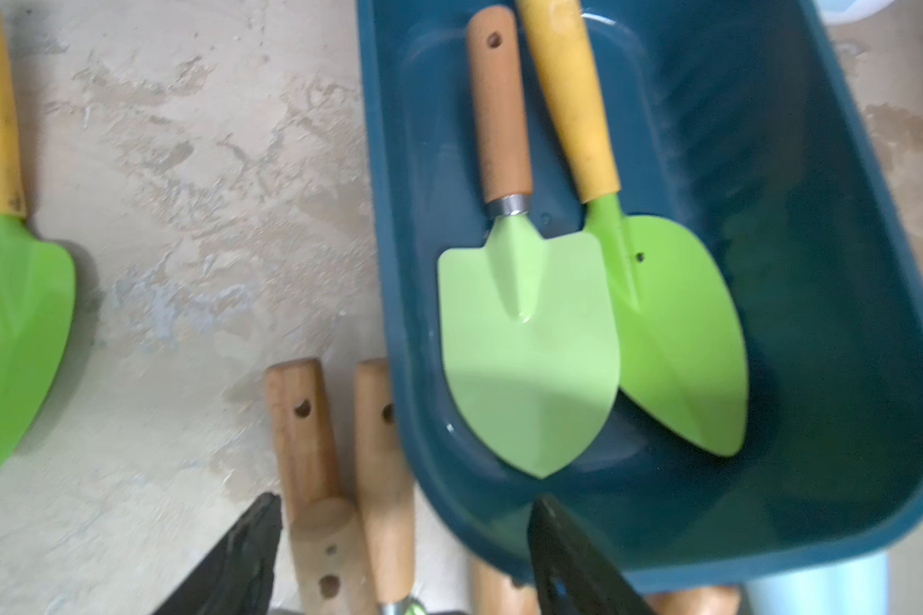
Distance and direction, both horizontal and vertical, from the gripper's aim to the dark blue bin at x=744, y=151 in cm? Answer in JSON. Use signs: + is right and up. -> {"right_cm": 14, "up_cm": 7}
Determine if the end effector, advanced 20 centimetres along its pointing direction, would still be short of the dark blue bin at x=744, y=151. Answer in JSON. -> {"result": false}
